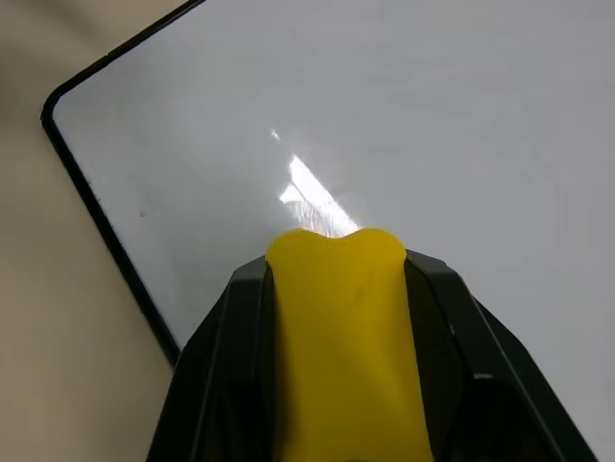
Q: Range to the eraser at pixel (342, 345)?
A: 79 mm.
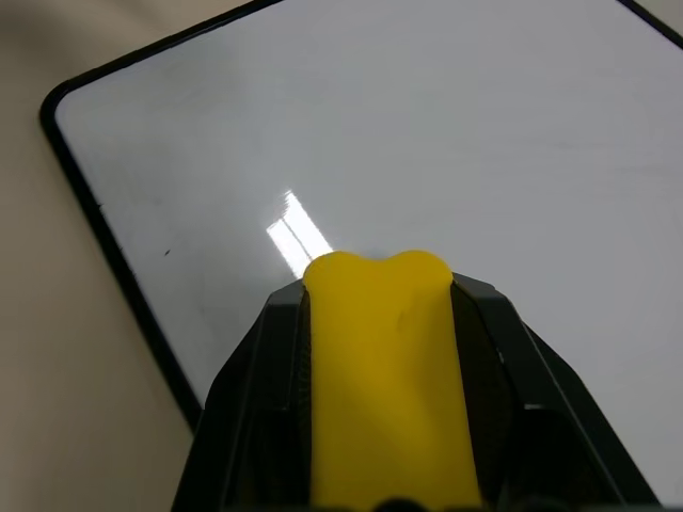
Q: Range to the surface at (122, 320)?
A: 106 mm.
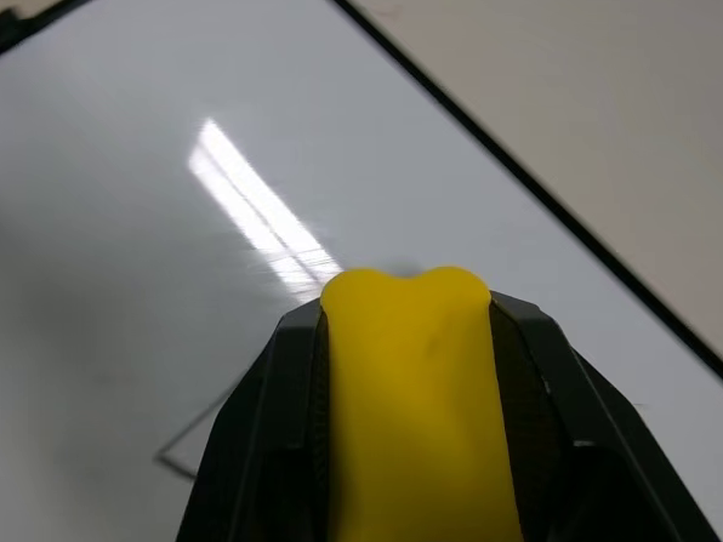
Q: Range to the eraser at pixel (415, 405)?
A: 81 mm.
